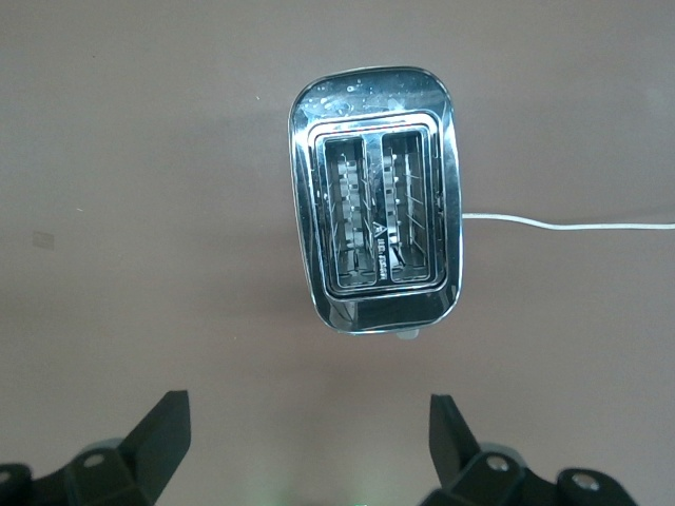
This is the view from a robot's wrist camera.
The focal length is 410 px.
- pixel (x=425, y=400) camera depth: 63.2 centimetres.
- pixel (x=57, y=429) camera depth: 64.5 centimetres.
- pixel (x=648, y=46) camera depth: 51.7 centimetres.
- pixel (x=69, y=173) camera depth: 55.6 centimetres.
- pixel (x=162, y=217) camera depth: 56.9 centimetres.
